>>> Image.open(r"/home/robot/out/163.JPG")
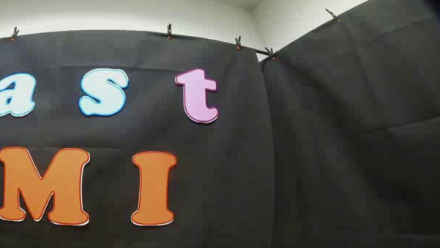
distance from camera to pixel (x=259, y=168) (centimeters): 99.7
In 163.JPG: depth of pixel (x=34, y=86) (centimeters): 72.5
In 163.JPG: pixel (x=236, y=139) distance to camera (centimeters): 100.5
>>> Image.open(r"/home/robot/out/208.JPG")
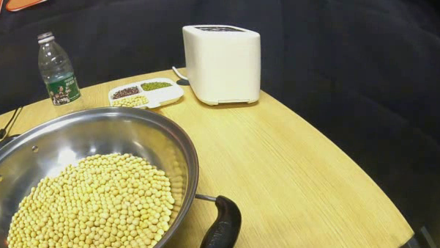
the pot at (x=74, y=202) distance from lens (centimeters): 20.2
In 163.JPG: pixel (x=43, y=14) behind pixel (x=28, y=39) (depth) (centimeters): 31.2
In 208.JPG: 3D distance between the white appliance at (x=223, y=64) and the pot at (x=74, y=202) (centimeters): 32.8
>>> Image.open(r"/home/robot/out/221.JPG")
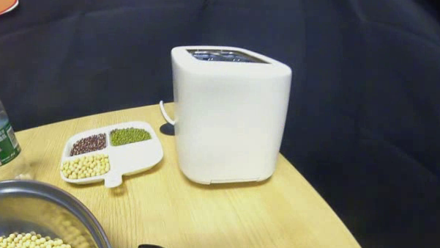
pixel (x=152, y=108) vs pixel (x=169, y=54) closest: pixel (x=152, y=108)
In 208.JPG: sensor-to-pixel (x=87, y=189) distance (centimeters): 22.0
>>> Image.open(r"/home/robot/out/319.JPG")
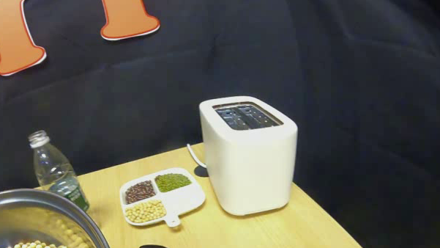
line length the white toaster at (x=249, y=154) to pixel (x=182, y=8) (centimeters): 54.0
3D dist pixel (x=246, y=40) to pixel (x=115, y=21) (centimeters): 39.3
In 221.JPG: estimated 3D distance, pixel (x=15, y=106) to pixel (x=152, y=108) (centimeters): 37.0
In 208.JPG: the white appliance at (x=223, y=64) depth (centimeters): 39.4
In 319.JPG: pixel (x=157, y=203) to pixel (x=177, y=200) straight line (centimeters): 3.6
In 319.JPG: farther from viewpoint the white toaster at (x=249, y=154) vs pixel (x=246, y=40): pixel (x=246, y=40)
